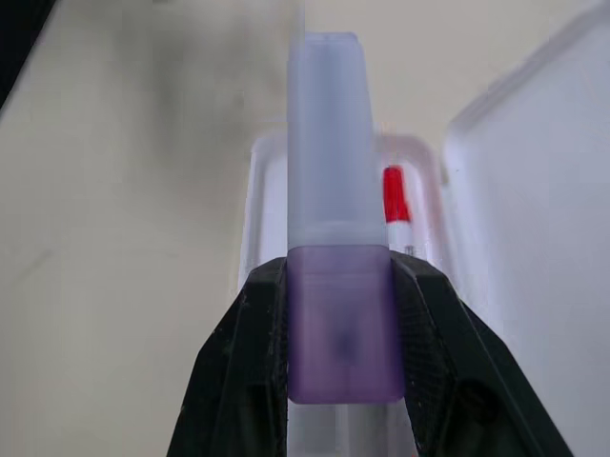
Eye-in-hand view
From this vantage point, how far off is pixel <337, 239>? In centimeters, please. 9.3
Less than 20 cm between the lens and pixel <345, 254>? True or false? true
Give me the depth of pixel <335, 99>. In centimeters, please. 11.1
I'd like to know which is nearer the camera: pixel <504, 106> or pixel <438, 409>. pixel <438, 409>
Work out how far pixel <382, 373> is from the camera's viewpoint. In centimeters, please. 7.8
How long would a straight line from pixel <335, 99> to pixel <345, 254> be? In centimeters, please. 4.9
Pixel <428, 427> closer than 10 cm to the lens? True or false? true
